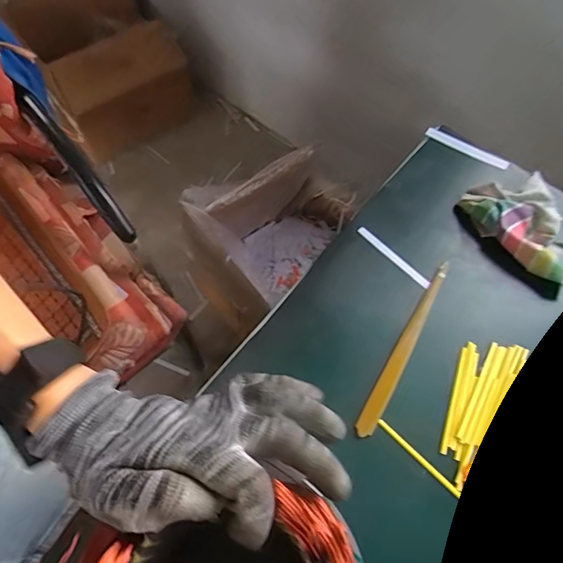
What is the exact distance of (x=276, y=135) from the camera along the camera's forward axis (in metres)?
1.536

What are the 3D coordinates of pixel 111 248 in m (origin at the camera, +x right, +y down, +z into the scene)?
(-0.282, -0.055, 0.755)

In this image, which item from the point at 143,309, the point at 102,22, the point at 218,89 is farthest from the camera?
the point at 218,89

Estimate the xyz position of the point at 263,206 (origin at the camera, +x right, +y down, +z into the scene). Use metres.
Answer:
(-0.043, -0.178, 1.076)

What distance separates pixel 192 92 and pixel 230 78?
0.154 m

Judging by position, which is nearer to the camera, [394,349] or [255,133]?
[394,349]

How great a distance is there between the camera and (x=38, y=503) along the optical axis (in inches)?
17.01

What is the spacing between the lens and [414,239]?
0.531m

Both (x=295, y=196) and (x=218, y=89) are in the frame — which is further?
(x=218, y=89)

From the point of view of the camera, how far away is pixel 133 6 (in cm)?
138.3

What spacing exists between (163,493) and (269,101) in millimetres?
1432

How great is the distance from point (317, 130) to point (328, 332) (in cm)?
112.4

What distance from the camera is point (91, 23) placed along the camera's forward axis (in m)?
1.316

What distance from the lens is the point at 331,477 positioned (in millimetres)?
239

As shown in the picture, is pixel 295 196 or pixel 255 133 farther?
pixel 255 133

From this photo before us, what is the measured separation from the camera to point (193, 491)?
0.699 feet

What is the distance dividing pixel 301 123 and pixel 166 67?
443 millimetres

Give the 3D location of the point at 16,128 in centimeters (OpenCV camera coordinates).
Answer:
(-40.0, -23.0, 69.2)

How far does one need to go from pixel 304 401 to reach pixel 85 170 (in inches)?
21.58

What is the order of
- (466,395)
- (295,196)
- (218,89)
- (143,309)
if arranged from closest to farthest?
(466,395) → (143,309) → (295,196) → (218,89)

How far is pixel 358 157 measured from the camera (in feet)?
4.622

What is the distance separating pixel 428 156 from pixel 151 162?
1036 millimetres

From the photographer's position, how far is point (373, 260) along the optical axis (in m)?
0.516
